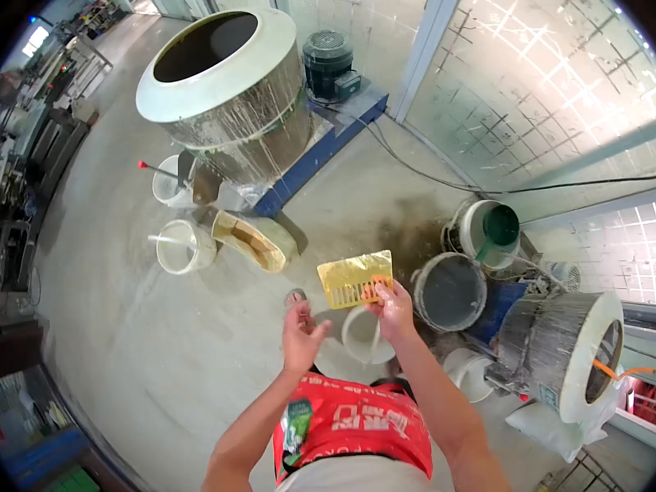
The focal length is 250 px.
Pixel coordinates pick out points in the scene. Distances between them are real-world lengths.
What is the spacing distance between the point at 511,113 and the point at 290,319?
1.142m

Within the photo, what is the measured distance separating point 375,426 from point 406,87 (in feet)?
4.734

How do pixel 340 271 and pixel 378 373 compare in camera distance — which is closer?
pixel 340 271

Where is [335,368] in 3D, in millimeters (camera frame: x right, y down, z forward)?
(40, 650, 1223)

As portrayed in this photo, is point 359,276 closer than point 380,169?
Yes

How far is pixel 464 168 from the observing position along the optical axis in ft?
4.317

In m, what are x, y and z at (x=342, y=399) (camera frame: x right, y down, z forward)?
(0.034, 0.379, 0.540)

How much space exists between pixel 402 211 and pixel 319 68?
33.56 inches

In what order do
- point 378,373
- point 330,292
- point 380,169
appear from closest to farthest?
point 330,292, point 378,373, point 380,169

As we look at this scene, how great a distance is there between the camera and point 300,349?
0.437 metres

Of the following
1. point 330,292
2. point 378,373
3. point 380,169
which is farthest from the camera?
point 380,169

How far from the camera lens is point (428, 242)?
1.321 metres

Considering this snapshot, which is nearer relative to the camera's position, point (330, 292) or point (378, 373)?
point (330, 292)

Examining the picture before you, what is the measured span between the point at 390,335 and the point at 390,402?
28.9 centimetres

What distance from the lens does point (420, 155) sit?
136.1cm

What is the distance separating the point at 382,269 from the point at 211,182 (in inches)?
30.83

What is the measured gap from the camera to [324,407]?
507 mm

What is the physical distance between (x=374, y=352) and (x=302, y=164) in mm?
837

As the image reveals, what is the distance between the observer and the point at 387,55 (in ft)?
3.176

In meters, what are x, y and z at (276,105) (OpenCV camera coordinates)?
(-0.139, -0.378, 0.590)

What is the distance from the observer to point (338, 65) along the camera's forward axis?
90.5cm

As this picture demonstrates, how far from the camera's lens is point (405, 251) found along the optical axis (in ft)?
4.314

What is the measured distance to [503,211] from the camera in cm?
102.7
